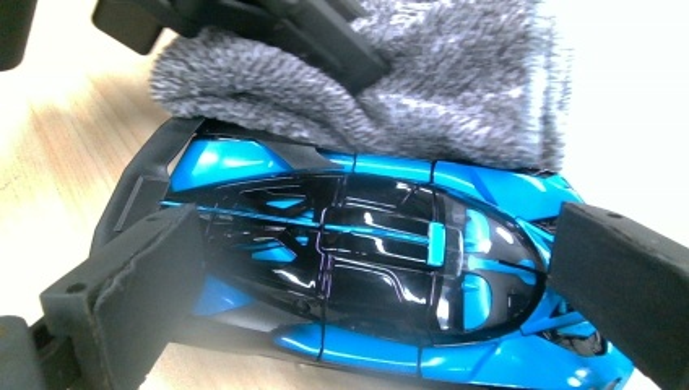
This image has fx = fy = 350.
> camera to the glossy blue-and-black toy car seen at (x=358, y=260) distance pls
Approximately 8.8 centimeters
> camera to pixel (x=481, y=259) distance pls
Approximately 9.7 centimeters
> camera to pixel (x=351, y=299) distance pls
Approximately 8.7 centimeters
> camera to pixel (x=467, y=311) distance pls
Approximately 9.1 centimeters
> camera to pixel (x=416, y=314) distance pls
Approximately 8.7 centimeters
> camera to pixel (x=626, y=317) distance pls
Approximately 6.5 centimeters
